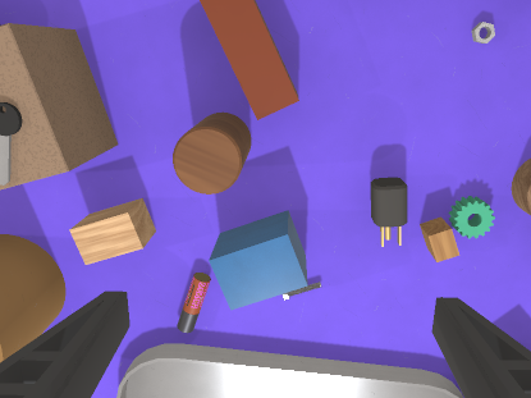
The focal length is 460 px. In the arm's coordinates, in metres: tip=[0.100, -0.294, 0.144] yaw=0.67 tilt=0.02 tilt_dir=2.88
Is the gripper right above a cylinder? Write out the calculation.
Cylinder: at (213, 154)
Going straight down, the gripper lands at: (288, 143)
Offset right in the picture ≈ -0.045 m
Offset up in the picture ≈ 0.005 m (measured in the arm's xy plane; from this camera angle, the point appears below the landing spot)
Picture right, in the arm's axes = (cos(yaw), sin(yaw)) = (cos(0.67), sin(0.67)) = (0.784, 0.621)
Picture up, in the arm's axes = (-sin(yaw), cos(yaw)) = (-0.621, 0.784)
Move = offset right · picture right + offset up · picture up = -0.045 · (0.784, 0.621) + 0.005 · (-0.621, 0.784) = (-0.038, -0.024) m
New position = tip + move = (0.100, -0.294) + (-0.038, -0.024) = (0.062, -0.318) m
Distance to move = √((-0.038)² + (-0.024)²) = 0.045 m
Lined up (within 0.02 m)? 0.045 ≥ 0.02, so no
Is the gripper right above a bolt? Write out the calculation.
Bolt: at (302, 291)
Going straight down, the gripper lands at: (288, 143)
Offset right in the picture ≈ 0.013 m
Offset up in the picture ≈ -0.121 m
Picture right, in the arm's axes = (cos(yaw), sin(yaw)) = (cos(0.67), sin(0.67)) = (0.784, 0.621)
Picture up, in the arm's axes = (-sin(yaw), cos(yaw)) = (-0.621, 0.784)
Move = offset right · picture right + offset up · picture up = 0.013 · (0.784, 0.621) + (-0.121) · (-0.621, 0.784) = (0.085, -0.087) m
New position = tip + move = (0.100, -0.294) + (0.085, -0.087) = (0.185, -0.381) m
Distance to move = √(0.085² + (-0.087)²) = 0.122 m
Lined up (within 0.02 m)? 0.122 ≥ 0.02, so no
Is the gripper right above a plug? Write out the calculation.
Plug: at (389, 205)
Going straight down, the gripper lands at: (288, 143)
Offset right in the picture ≈ 0.073 m
Offset up in the picture ≈ -0.039 m
Picture right, in the arm's axes = (cos(yaw), sin(yaw)) = (cos(0.67), sin(0.67)) = (0.784, 0.621)
Picture up, in the arm's axes = (-sin(yaw), cos(yaw)) = (-0.621, 0.784)
Move = offset right · picture right + offset up · picture up = 0.073 · (0.784, 0.621) + (-0.039) · (-0.621, 0.784) = (0.081, 0.015) m
New position = tip + move = (0.100, -0.294) + (0.081, 0.015) = (0.181, -0.279) m
Distance to move = √(0.081² + 0.015²) = 0.082 m
Lined up (within 0.02 m)? 0.082 ≥ 0.02, so no
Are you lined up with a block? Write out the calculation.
Block: at (248, 45)
Going straight down, the gripper lands at: (288, 143)
Offset right in the picture ≈ -0.027 m
Offset up in the picture ≈ 0.070 m
Picture right, in the arm's axes = (cos(yaw), sin(yaw)) = (cos(0.67), sin(0.67)) = (0.784, 0.621)
Picture up, in the arm's axes = (-sin(yaw), cos(yaw)) = (-0.621, 0.784)
Move = offset right · picture right + offset up · picture up = -0.027 · (0.784, 0.621) + 0.070 · (-0.621, 0.784) = (-0.065, 0.038) m
New position = tip + move = (0.100, -0.294) + (-0.065, 0.038) = (0.035, -0.256) m
Distance to move = √((-0.065)² + 0.038²) = 0.075 m
Lined up (within 0.02 m)? 0.075 ≥ 0.02, so no
